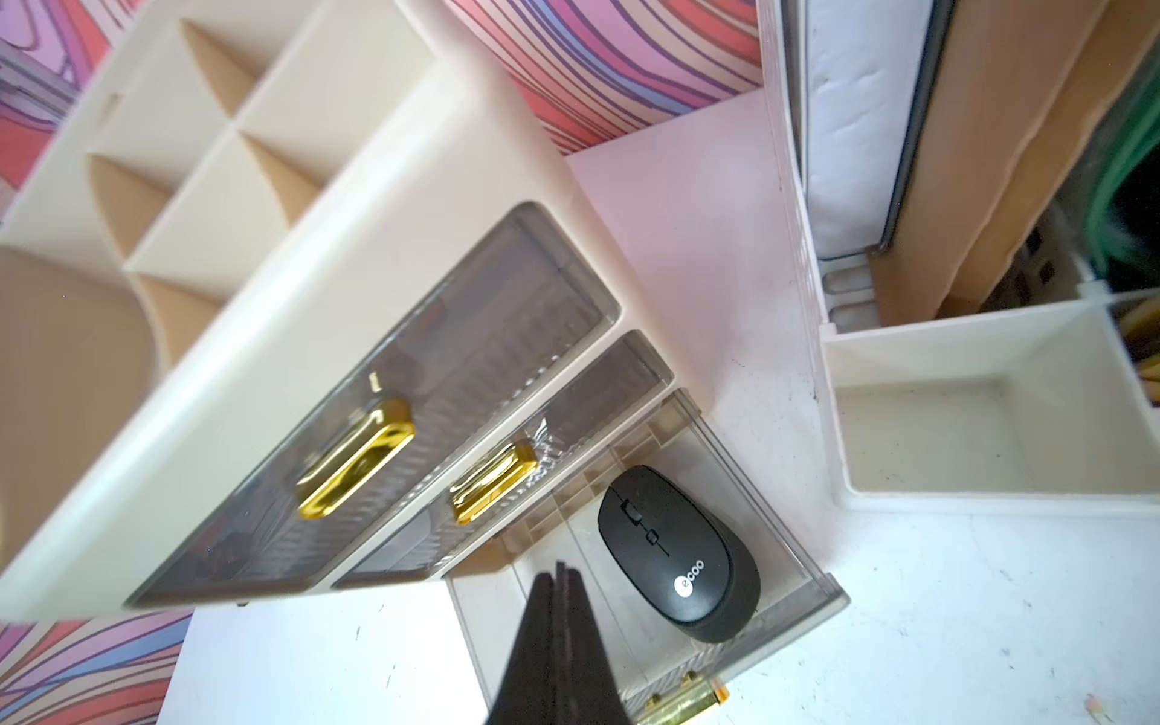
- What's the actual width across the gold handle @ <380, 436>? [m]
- 0.015 m
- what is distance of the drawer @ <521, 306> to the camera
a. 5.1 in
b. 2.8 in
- a
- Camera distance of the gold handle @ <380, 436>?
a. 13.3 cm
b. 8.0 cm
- a
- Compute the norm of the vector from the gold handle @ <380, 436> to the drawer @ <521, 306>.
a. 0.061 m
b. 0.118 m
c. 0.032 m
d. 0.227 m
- a
